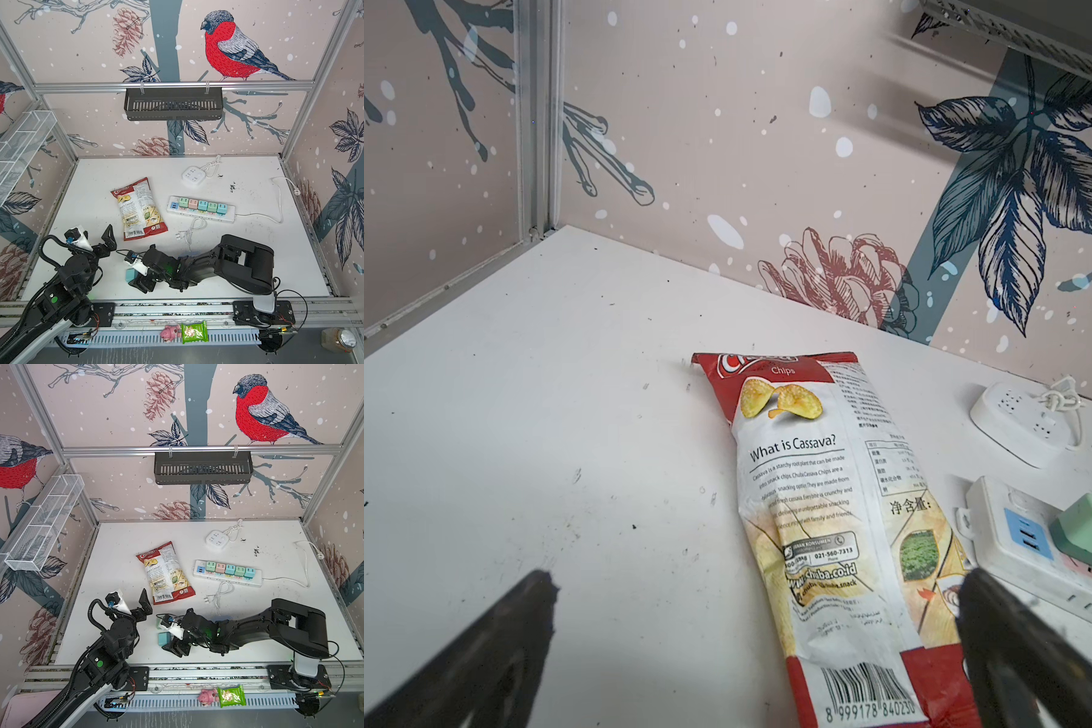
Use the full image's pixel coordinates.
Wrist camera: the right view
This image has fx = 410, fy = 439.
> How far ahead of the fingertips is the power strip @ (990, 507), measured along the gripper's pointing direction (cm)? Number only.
19.2
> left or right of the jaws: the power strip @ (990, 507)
right
